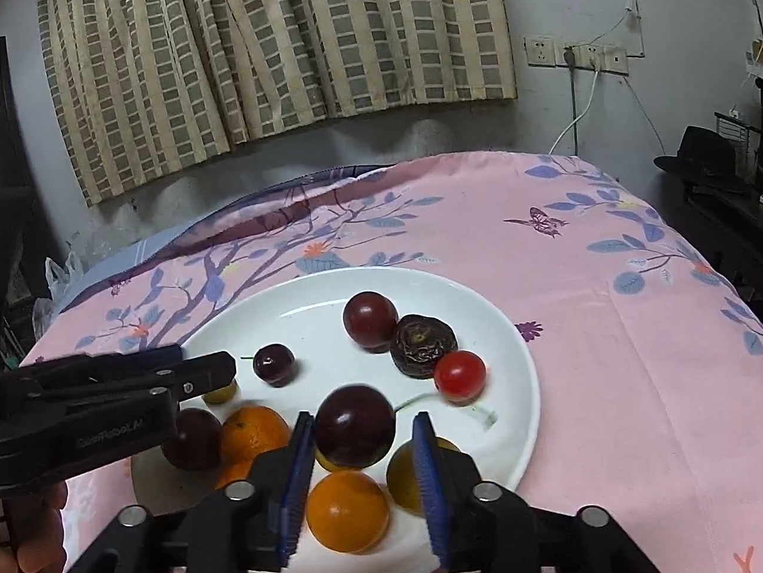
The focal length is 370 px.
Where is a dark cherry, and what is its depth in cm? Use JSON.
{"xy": [275, 364], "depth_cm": 24.4}
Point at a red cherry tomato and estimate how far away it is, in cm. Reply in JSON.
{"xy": [459, 372], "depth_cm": 20.2}
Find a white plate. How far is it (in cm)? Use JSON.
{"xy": [298, 313], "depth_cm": 30.5}
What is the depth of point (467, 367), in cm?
20.2
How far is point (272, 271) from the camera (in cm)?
40.0
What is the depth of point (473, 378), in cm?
20.0
